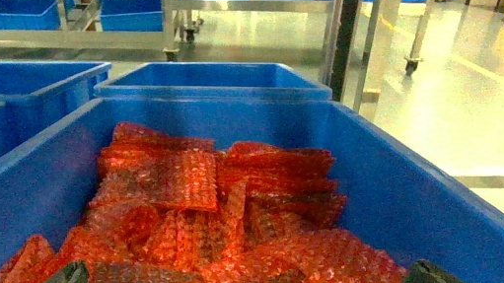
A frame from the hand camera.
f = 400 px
Would you say the long blue crate at [477, 234] is left or right of the gripper? -> right
What's the remaining forward stroke to the long blue crate at [477, 234]? -> 11.5 centimetres
